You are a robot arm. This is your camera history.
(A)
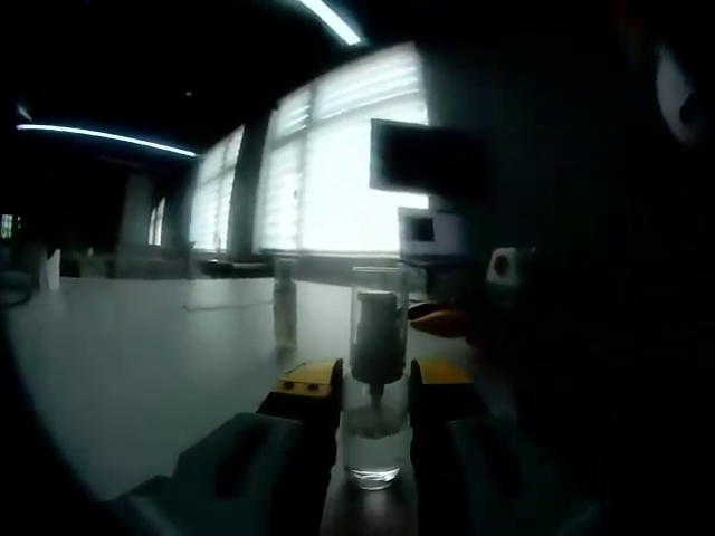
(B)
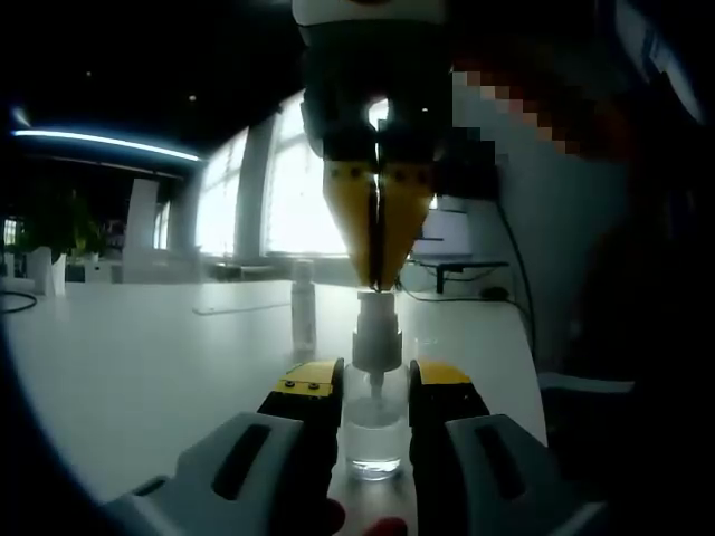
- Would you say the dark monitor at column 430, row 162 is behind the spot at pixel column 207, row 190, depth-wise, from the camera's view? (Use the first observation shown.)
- no
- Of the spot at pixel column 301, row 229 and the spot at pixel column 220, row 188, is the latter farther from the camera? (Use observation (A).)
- yes
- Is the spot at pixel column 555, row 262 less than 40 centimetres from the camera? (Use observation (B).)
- no
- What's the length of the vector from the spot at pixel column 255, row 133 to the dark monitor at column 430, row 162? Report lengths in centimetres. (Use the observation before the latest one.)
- Roughly 248 centimetres in a straight line.
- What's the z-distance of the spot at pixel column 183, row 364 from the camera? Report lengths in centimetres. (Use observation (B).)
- It's about 19 centimetres away.
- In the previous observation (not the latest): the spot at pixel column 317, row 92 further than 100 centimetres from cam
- yes
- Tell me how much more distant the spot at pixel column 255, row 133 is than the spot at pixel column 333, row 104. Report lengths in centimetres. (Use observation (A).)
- by 62 centimetres
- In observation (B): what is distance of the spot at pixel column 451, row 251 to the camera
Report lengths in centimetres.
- Roughly 98 centimetres from the viewpoint.
